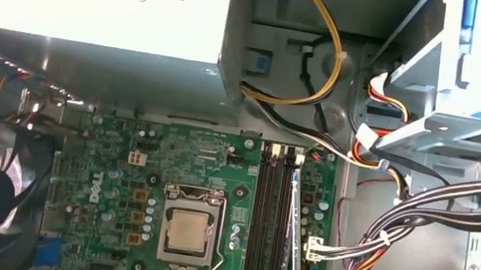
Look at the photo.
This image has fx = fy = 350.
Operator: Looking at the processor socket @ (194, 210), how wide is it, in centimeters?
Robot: 5.0 cm
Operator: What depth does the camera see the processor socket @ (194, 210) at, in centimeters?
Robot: 29.1 cm
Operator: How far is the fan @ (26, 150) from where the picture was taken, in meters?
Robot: 0.222 m
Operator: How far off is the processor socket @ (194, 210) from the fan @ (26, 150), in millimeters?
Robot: 125 mm
